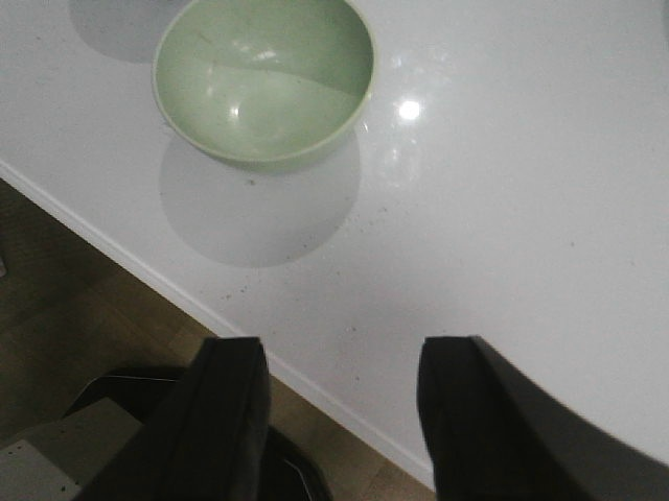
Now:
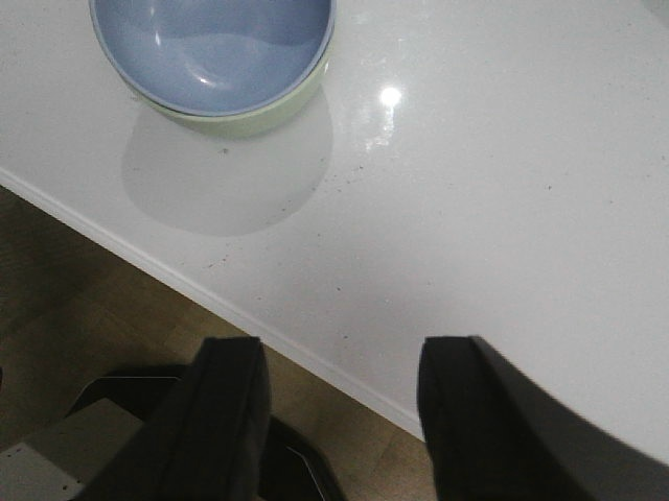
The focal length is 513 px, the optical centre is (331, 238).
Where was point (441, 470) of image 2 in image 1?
on the gripper
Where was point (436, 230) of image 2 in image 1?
[456, 279]
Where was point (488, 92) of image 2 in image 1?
[516, 143]
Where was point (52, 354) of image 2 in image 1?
[57, 347]
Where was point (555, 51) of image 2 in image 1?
[586, 107]
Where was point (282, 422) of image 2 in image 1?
[280, 432]
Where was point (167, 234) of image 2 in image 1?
[190, 263]
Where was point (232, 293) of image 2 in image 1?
[250, 327]
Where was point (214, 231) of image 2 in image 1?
[236, 263]
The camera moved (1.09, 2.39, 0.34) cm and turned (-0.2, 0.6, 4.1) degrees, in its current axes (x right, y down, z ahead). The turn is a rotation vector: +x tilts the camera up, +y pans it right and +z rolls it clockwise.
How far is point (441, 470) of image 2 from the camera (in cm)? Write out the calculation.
In image 1: it moves with the camera, so can't triangulate
Depth ≈ 9.5 cm
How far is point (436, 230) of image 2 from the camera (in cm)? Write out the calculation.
In image 1: (456, 279)
Lens distortion: small
Corrected for the turn = (456, 279) rotated by (0.2, -0.6, -4.1) degrees = (453, 268)
Disparity in y = 268 − 230 = 38 px
Pixels from centre = 268 − 238 = 30 px
Depth = (focal length × move down − pixels from centre × move ahead) / disparity = (513 × 2.39 − 30 × 0.34) / 38 = (1226.07 − 10.2) / 38 = 1215.87 / 38 = 32.0 cm
